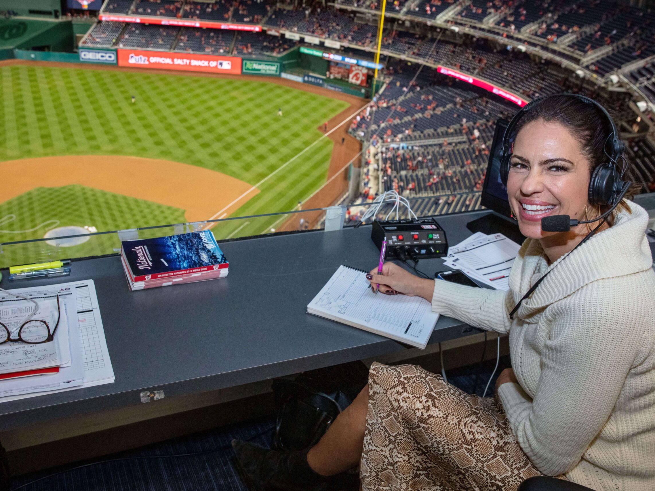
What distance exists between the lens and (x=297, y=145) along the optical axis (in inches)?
508

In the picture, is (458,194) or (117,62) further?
(117,62)

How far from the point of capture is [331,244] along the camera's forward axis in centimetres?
204

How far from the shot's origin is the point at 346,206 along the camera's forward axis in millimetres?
2191

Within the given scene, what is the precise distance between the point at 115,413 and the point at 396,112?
12.9 metres

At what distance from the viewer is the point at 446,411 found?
1.19 metres

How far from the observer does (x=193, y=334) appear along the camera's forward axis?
1452 millimetres

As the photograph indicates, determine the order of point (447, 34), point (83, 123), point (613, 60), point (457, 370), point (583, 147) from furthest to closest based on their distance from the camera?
1. point (447, 34)
2. point (83, 123)
3. point (613, 60)
4. point (457, 370)
5. point (583, 147)

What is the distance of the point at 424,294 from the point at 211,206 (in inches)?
352

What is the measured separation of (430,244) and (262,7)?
18030mm

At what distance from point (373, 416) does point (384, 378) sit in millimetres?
102

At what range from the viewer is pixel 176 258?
5.64 feet

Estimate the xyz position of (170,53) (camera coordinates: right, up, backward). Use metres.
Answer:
(-5.05, 6.17, -16.44)

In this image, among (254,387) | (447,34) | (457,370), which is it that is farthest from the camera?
(447,34)

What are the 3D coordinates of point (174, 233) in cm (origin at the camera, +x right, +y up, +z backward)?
(-59, 4, -197)

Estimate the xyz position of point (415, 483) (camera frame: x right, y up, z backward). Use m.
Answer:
(0.22, -0.59, -1.27)

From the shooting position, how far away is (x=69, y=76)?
14.9 meters

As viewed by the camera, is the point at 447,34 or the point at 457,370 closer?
the point at 457,370

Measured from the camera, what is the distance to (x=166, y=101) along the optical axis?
47.1ft

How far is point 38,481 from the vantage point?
1736mm

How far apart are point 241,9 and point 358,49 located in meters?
4.42

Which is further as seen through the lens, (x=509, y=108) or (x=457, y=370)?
(x=509, y=108)

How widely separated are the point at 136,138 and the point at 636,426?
12948 mm
